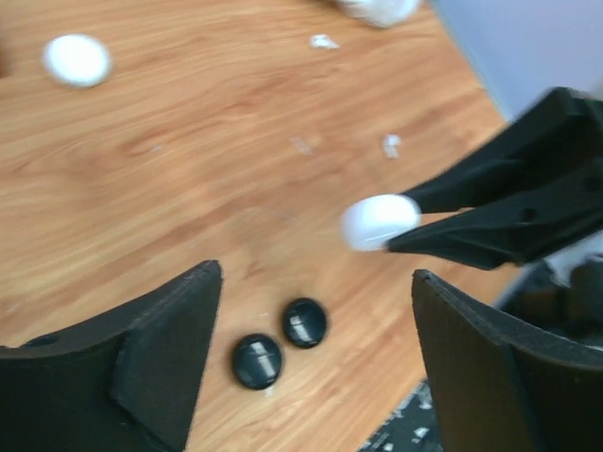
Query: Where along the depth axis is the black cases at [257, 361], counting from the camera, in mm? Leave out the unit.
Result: 341
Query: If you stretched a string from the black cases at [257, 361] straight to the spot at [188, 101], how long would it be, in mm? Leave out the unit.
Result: 268
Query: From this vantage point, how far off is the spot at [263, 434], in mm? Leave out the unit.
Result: 345
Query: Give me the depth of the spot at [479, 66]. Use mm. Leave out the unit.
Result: 716
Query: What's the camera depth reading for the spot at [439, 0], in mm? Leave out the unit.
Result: 708
